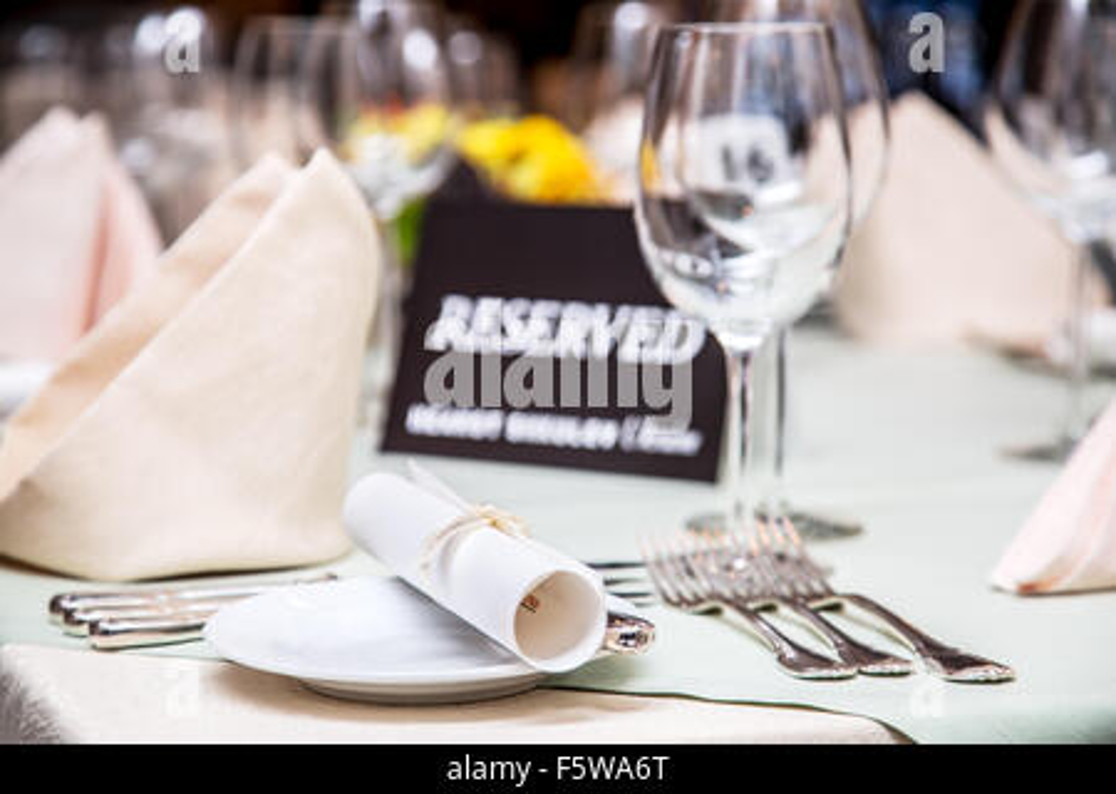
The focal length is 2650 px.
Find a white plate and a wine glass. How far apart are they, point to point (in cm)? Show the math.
White plate: pixel (368, 643), depth ≈ 100.3 cm
Wine glass: pixel (745, 192), depth ≈ 118.8 cm
Gap across the image ≈ 24.2 cm
Depth gap = 118.8 - 100.3 = 18.5 cm
Total distance = √(gap across the image² + depth gap²) = √(24.2² + 18.5²) = 30.5 cm
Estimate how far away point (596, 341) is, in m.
1.429
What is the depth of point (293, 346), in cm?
122.0
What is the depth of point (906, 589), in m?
1.149
